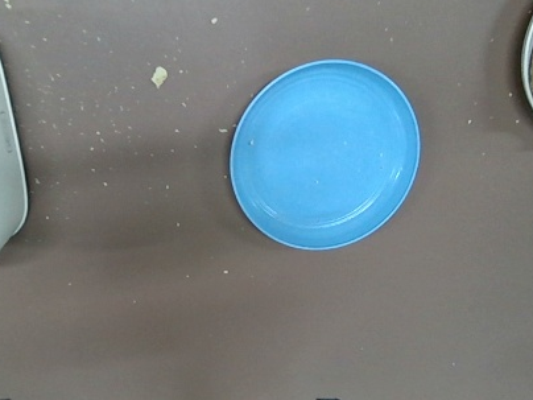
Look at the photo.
Q1. Would the plate at x=323, y=157 make it through a 100 millimetres-wide passage? (Y/N)
A1. N

